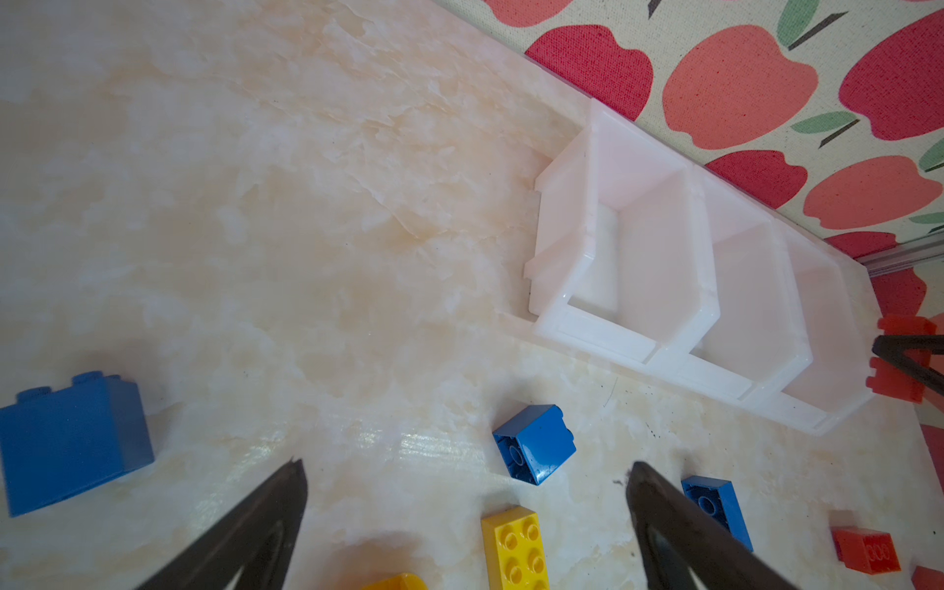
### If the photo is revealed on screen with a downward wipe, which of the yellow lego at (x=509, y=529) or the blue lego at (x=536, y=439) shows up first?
The blue lego

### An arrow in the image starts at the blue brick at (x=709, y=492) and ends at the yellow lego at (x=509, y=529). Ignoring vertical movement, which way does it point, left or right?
Left

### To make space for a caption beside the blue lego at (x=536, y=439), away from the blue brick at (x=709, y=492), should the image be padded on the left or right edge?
Left

